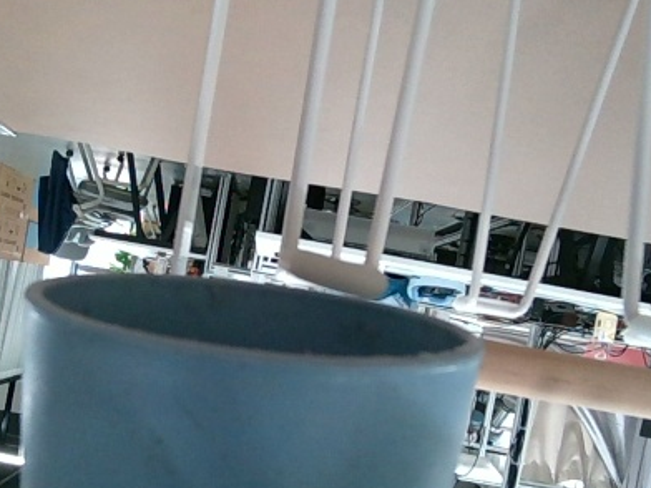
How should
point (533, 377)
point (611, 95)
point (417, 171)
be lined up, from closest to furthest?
point (533, 377)
point (611, 95)
point (417, 171)

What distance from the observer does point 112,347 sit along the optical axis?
7.5cm

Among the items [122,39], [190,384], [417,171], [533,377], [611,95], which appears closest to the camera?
[190,384]

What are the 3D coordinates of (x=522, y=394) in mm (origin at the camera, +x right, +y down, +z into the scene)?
(52, 40, 172)

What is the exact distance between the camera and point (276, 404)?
7.5 centimetres

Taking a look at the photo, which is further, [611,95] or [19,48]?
[19,48]

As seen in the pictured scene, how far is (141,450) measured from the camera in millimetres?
76

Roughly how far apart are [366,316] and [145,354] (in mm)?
66

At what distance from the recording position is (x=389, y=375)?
0.080 m

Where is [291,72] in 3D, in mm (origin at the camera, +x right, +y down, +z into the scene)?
(-25, -122, 474)

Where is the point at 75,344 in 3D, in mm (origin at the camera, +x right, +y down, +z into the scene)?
(-31, 13, 78)

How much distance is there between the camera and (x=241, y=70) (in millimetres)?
486

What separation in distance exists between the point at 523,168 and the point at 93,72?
0.398 m

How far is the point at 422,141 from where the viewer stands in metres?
0.594

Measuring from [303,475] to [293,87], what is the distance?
1.495ft

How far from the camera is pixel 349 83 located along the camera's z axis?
479mm

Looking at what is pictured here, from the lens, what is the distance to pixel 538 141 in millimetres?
543

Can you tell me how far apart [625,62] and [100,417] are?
0.379 metres

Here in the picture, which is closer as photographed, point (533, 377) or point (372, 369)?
point (372, 369)

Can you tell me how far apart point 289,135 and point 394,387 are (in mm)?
580

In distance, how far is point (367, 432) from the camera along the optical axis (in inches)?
3.13

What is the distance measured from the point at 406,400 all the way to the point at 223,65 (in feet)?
1.440

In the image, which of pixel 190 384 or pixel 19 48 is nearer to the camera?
pixel 190 384
